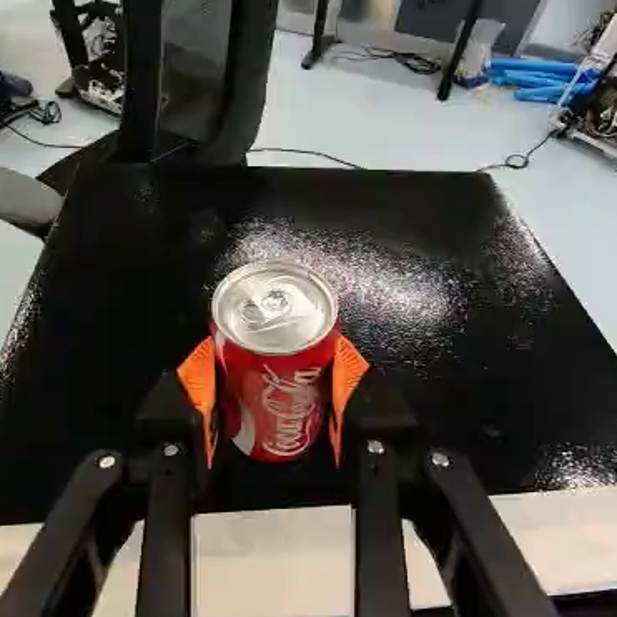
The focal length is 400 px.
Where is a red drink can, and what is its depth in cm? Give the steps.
Location: (275, 310)
Edges: (220, 360), (331, 360)
Size in the image = 331 - 220 = 111 px
Real size ≈ 4.9 cm
Distance from the camera = focal length · real size / size in the image = 400 · 4.9 / 111 = 17.7 cm
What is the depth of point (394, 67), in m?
2.74
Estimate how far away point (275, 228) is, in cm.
38.3
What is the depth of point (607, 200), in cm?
190.9
